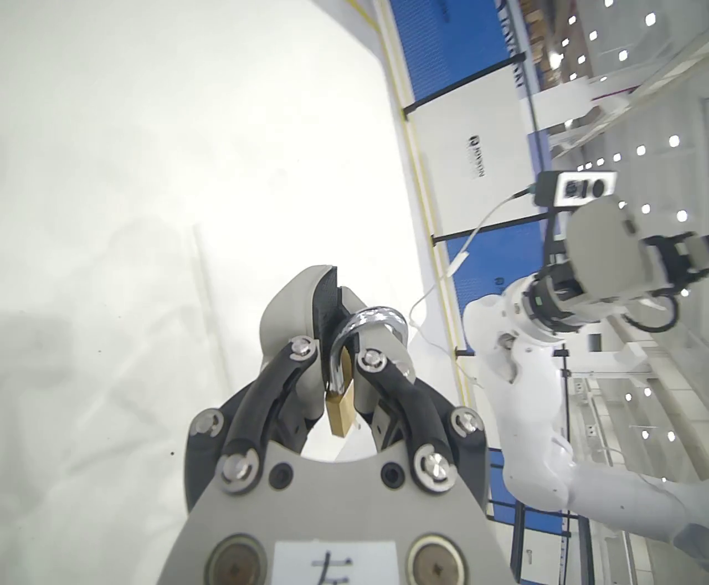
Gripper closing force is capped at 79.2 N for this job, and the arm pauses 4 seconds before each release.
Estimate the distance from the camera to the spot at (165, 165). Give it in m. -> about 0.184 meters
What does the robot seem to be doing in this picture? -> It is holding a padlock in its gripper above a white surface.
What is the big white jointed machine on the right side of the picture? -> A robot arm
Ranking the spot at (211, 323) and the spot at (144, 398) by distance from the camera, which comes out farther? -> the spot at (211, 323)
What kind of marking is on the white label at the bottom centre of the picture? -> A dark handwritten character
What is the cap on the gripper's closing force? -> The gripper's closing force is capped at 79.2 N.
